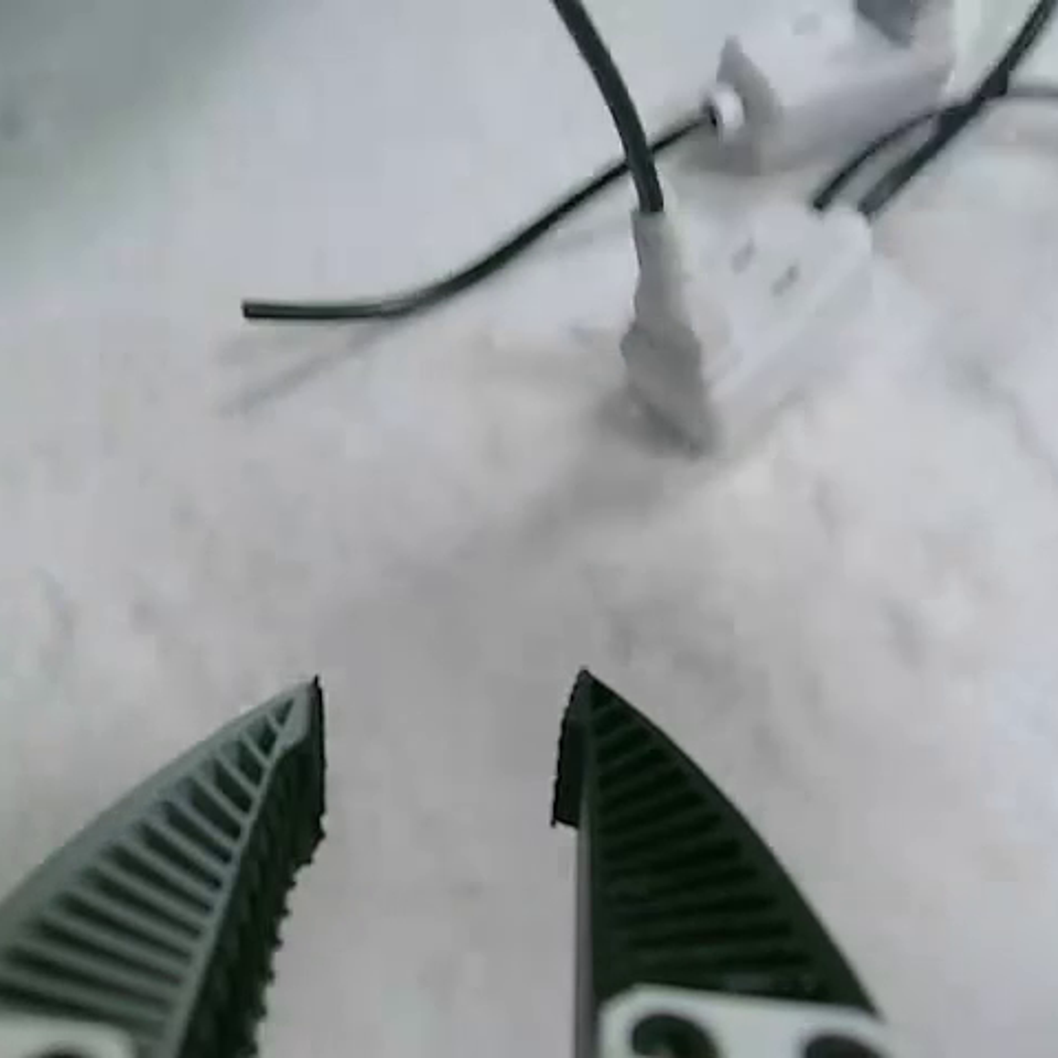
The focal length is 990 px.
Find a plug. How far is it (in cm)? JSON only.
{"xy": [737, 325], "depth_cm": 20.0}
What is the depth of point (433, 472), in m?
0.233
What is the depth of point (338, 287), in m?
0.266
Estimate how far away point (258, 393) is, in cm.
25.7
